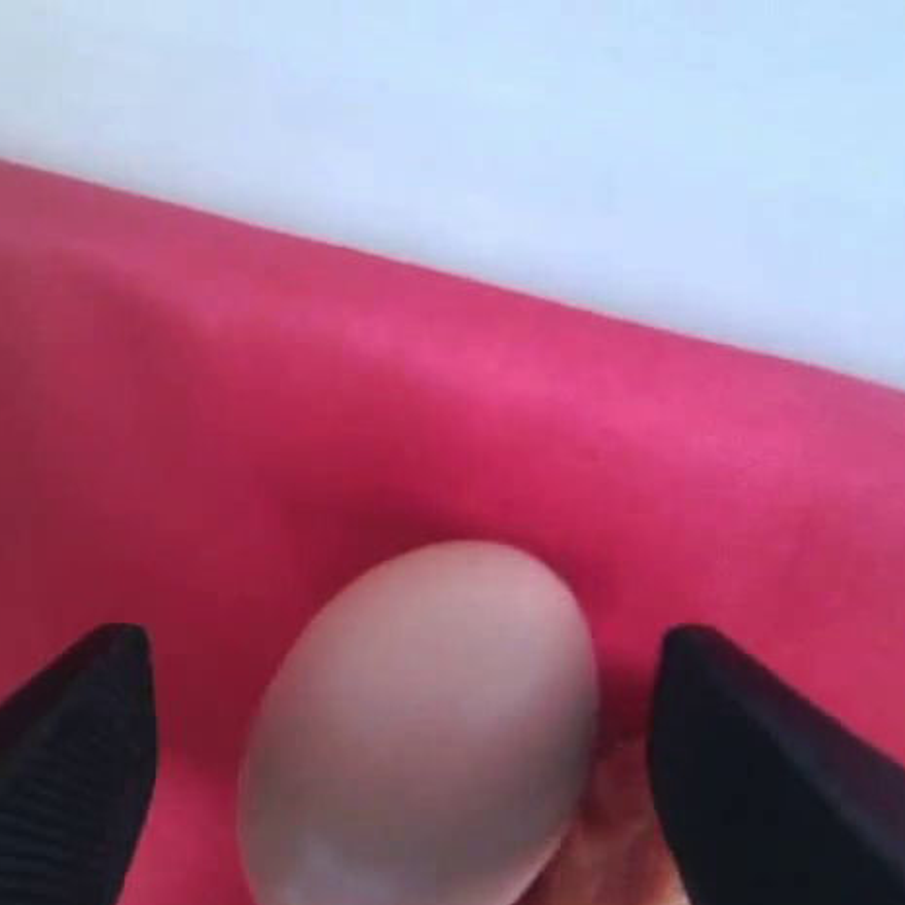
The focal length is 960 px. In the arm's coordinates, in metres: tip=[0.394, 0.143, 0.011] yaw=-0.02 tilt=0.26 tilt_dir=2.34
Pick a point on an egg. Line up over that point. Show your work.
Egg: at (421, 730)
Where the gripper would land: (412, 698)
Offset right in the picture ≈ 0.003 m
Offset up in the picture ≈ 0.003 m
Picture right, in the arm's axes = (cos(yaw), sin(yaw)) = (cos(-0.02), sin(-0.02)) = (1.000, -0.020)
Picture up, in the arm's axes = (-sin(yaw), cos(yaw)) = (0.020, 1.000)
Move = offset right × picture right + offset up × picture up = 0.003 × (1.000, -0.020) + 0.003 × (0.020, 1.000) = (0.003, 0.003) m
Target = tip + move = (0.394, 0.143) + (0.003, 0.003) = (0.397, 0.146) m
Distance to move = √(0.003² + 0.003²) = 0.004 m
Already lined up (within 0.02 m)? 0.004 < 0.02, so yes
